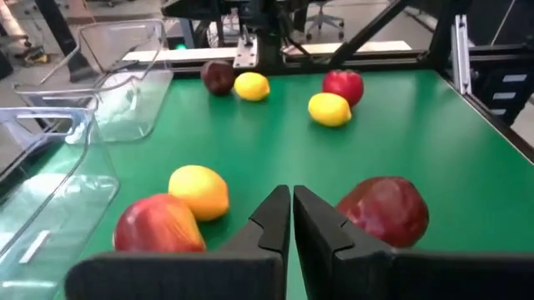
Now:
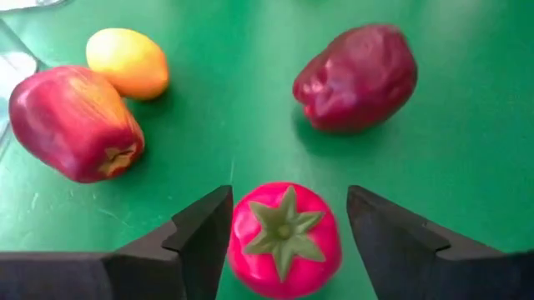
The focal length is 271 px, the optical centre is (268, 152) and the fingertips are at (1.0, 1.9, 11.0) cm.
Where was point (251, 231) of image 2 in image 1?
out of view
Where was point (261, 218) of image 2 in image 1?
out of view
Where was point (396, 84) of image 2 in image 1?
[414, 221]
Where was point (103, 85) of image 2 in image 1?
[186, 210]
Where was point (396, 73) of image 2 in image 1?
[413, 213]
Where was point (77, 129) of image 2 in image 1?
[167, 245]
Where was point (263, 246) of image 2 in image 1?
out of view
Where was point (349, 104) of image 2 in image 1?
[380, 235]
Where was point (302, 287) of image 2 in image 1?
out of view
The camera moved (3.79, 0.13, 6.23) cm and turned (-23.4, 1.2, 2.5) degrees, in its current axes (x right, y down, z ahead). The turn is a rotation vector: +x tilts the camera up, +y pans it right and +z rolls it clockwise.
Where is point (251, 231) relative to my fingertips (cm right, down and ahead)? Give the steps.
Same point in image 1: out of view, so can't triangulate
Estimated depth ≈ 14.0 cm
Right of the camera = (x - centre x) × depth / focal length = (251 - 268) × 14.0 / 271 = -0.9 cm
Down from the camera = (y - centre y) × depth / focal length = (231 - 152) × 14.0 / 271 = 4.1 cm
From the fingertips = (right, down, depth) - fingertips = (-0.9, 4.1, 14.0) - (1.0, 1.9, 11.0) = (-1.9, 2.2, 3.0) cm
Between the fingers? no
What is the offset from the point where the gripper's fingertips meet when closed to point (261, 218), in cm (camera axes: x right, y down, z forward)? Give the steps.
Same point in image 1: out of view, so can't triangulate
Estimated depth ≈ 13.8 cm
Right of the camera = (x - centre x) × depth / focal length = (261 - 268) × 13.8 / 271 = -0.4 cm
Down from the camera = (y - centre y) × depth / focal length = (218 - 152) × 13.8 / 271 = 3.4 cm
From the fingertips = (right, down, depth) - fingertips = (-0.4, 3.4, 13.8) - (1.0, 1.9, 11.0) = (-1.4, 1.5, 2.8) cm
Between the fingers? no
